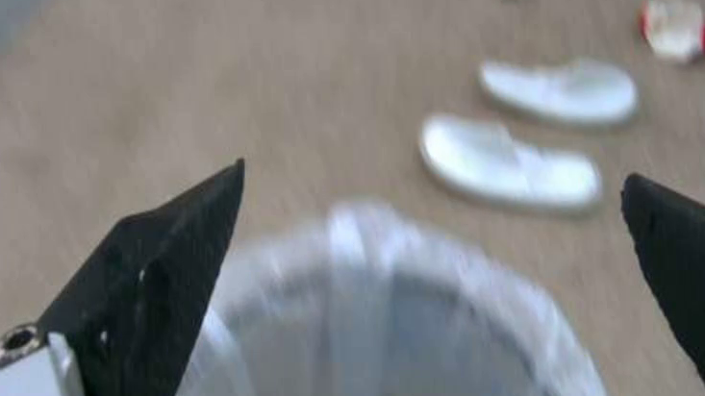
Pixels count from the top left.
Report the longest visible dimension of the slipper at column 474, row 155. Tell me briefly. -> About 25.7 centimetres, I think.
